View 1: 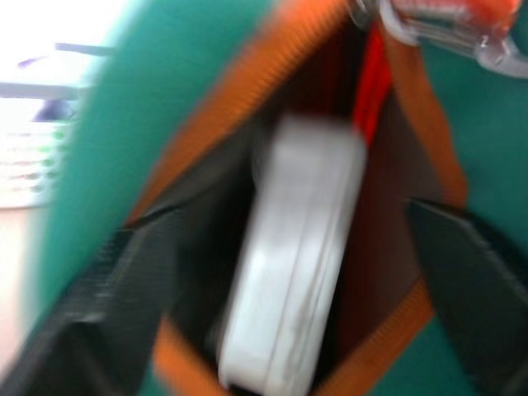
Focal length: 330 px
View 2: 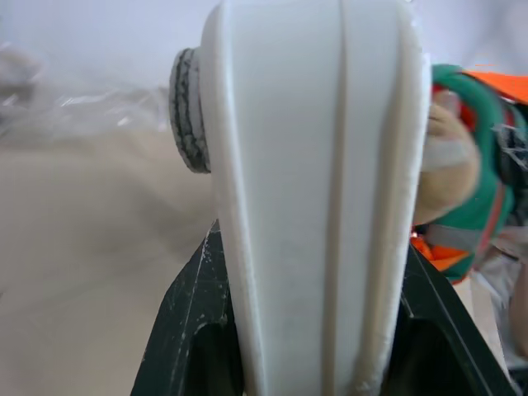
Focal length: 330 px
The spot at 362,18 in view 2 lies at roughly 0.056 m from the camera.
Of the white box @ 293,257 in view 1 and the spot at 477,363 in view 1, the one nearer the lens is the spot at 477,363 in view 1.
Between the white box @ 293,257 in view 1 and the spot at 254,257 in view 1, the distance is 0.012 m.
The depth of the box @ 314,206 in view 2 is 0.056 m.
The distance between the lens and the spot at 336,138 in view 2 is 0.056 m.
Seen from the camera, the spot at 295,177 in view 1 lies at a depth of 0.104 m.
